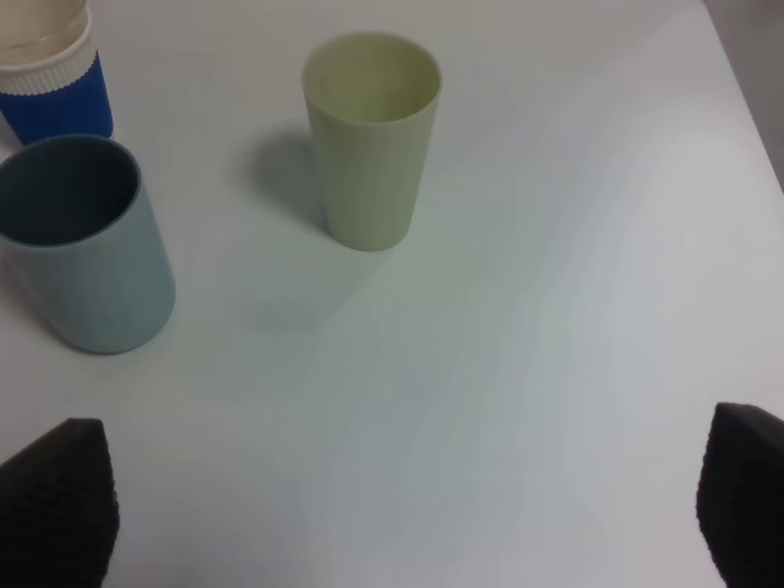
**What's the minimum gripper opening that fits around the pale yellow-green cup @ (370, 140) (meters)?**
0.063 meters

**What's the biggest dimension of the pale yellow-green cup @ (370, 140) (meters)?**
0.121 meters

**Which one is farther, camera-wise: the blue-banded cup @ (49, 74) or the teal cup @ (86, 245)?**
the blue-banded cup

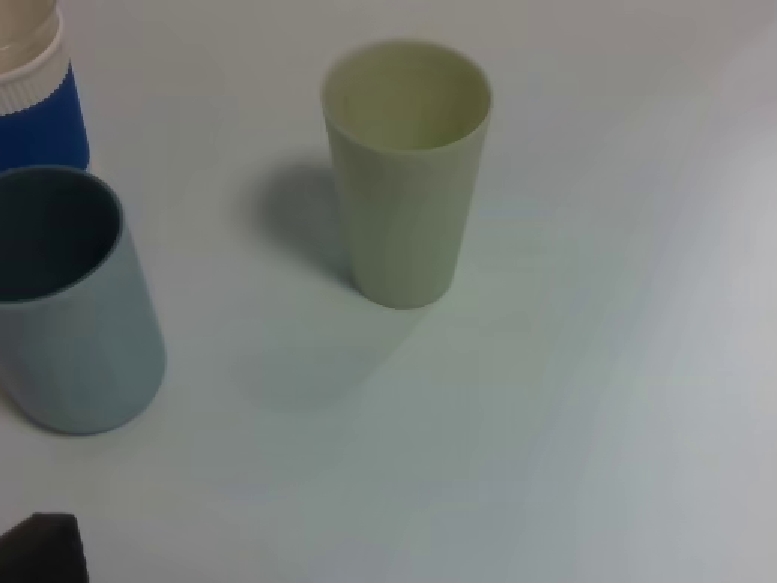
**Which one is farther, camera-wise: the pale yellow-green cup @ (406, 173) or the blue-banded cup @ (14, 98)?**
the blue-banded cup

